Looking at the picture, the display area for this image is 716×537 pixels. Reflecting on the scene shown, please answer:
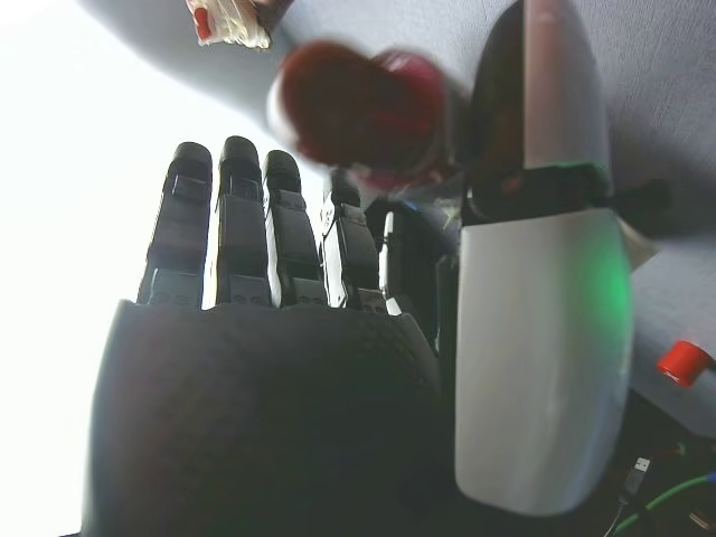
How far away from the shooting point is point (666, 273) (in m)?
0.256

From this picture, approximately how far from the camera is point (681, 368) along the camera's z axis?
0.316m

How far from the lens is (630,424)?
0.645 meters

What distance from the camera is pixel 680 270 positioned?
0.239m

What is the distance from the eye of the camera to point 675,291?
0.267 meters

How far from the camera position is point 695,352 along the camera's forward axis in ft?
1.019
